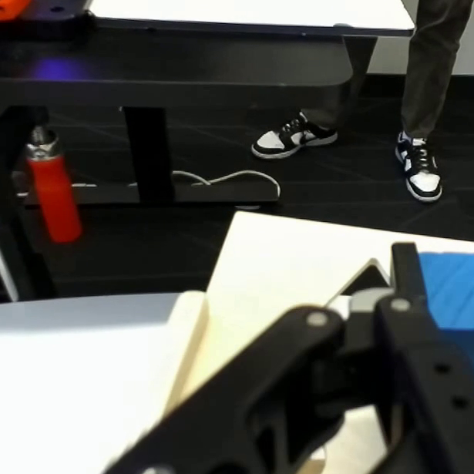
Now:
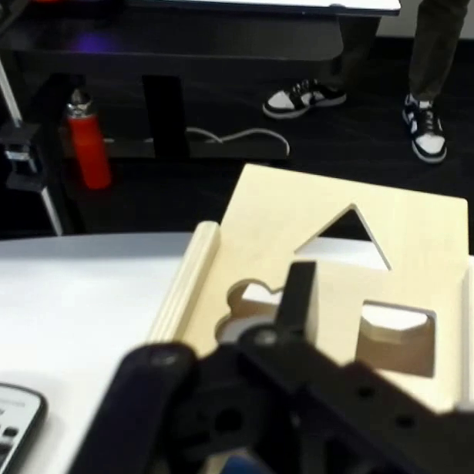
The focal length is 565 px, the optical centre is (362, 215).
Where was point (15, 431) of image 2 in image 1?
out of view
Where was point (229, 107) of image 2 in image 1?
[217, 148]
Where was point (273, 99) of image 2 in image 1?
[263, 139]
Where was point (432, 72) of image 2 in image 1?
[425, 108]
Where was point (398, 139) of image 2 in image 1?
[391, 177]
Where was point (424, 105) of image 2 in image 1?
[417, 142]
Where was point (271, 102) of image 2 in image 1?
[260, 142]
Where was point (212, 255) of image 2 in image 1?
[198, 337]
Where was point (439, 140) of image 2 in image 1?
[434, 178]
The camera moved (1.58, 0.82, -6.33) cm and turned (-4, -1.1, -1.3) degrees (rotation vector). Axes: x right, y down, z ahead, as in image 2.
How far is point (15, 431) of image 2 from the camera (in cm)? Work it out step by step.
In image 1: out of view, so can't triangulate
Depth ≈ 30.3 cm
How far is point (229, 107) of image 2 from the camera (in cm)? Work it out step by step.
In image 1: (217, 148)
Lens distortion: small
With the camera's turn undone = (217, 148) rotated by (4, 1.1, 1.3) degrees = (229, 105)
Parallax in y = 105 - 107 = -2 px, too small to triangulate
Depth ≈ 177.9 cm
